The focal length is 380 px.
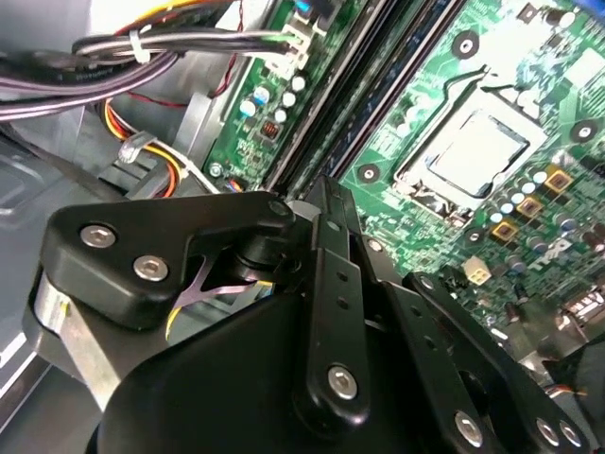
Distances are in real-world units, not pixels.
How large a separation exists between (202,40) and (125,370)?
11.0 centimetres

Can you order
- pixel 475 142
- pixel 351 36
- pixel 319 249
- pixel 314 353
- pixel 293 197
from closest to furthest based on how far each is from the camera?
pixel 314 353 < pixel 319 249 < pixel 351 36 < pixel 475 142 < pixel 293 197

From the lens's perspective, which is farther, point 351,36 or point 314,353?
point 351,36

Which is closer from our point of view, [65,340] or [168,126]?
[65,340]

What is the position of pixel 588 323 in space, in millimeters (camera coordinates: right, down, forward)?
(181, 63, 234)

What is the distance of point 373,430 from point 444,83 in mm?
161

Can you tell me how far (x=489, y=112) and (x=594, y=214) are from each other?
9.2 centimetres

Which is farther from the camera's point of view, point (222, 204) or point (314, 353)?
point (222, 204)

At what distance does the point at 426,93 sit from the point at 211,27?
10.5 cm

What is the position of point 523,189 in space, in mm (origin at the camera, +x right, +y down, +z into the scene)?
(116, -18, 194)

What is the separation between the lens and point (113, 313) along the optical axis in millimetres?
71

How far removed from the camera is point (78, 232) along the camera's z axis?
0.074 metres

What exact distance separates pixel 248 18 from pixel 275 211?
0.113 m

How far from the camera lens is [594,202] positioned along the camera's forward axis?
20.2 centimetres

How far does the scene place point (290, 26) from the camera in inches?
5.88

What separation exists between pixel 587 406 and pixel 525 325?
0.206 ft

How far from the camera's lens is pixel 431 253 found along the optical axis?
230 millimetres

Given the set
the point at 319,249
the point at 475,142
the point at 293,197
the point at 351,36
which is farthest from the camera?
the point at 293,197

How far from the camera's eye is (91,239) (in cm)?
7.3

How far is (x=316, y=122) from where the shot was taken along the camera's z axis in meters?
0.182

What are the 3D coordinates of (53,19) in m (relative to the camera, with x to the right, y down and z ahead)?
(-0.130, -0.107, 0.194)

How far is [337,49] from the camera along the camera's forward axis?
17.2 cm

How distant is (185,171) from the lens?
0.654 ft
